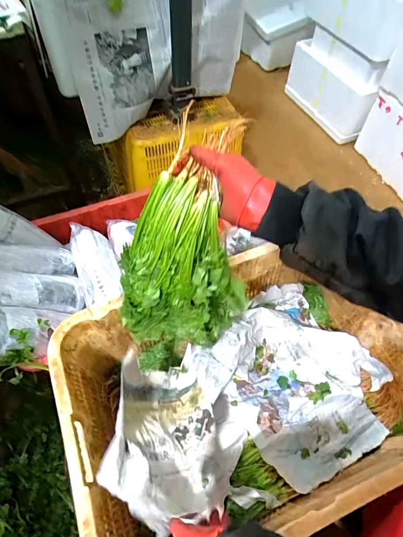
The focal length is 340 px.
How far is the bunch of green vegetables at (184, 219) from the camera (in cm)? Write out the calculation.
Edge pixels: (190, 103), (143, 369)
True size ≈ 39.6 cm
Size in pixels = √((190 - 143)² + (369 - 103)²) = 270 px
Distance = focal length · true size / size in pixels = 340 · 39.6 / 270 = 49.9 cm
